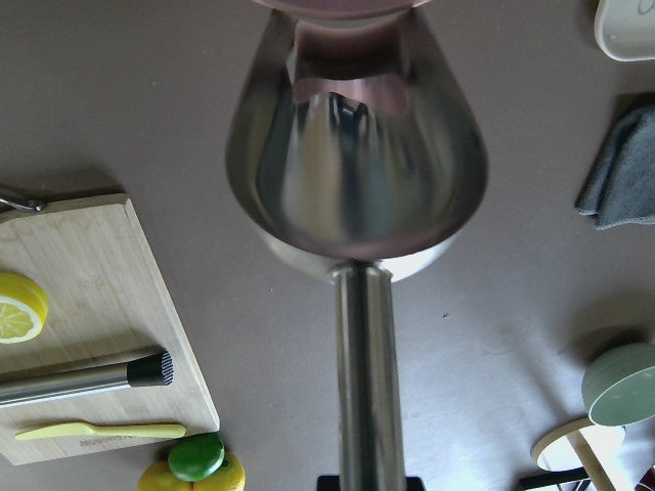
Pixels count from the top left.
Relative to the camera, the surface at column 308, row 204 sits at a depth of 0.142 m.
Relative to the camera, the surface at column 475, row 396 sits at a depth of 0.625 m.
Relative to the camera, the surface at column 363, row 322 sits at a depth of 0.118 m.
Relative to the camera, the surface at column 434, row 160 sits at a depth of 0.150 m.
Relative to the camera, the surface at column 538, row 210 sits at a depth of 0.438 m.
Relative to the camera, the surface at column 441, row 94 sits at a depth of 0.182 m.
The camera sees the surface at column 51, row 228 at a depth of 0.356 m.
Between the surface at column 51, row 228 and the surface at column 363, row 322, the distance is 0.323 m.
